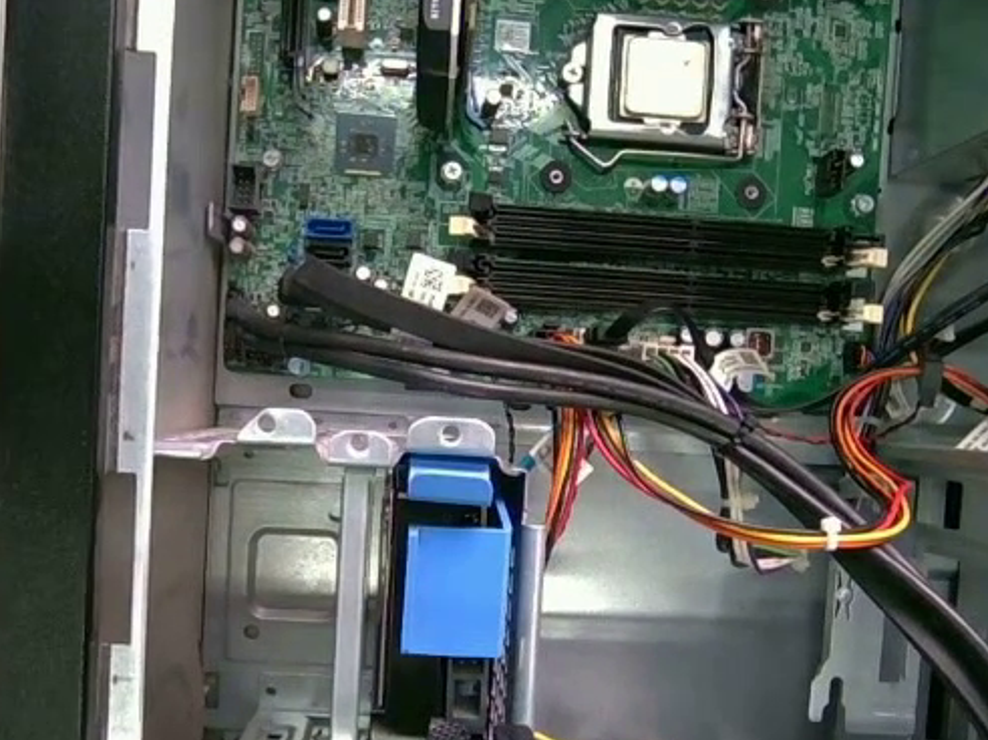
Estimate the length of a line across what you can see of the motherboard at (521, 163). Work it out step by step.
Physical size ≈ 24.5 cm
Edge pixels: (231, 151), (881, 179)
Apparent size = sqrt((881 - 231)^2 + (179 - 151)^2) = 651 px
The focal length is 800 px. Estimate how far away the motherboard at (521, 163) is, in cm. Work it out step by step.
Distance from the camera = focal length * physical size / apparent size = 800 * 24.5 / 651 = 30.1 cm
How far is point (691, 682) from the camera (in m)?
0.322
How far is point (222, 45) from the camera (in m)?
0.277
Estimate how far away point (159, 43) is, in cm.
14.3
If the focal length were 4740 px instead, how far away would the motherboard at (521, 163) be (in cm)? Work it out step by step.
Distance from the camera = focal length * physical size / apparent size = 4740 * 24.5 / 651 = 178.4 cm
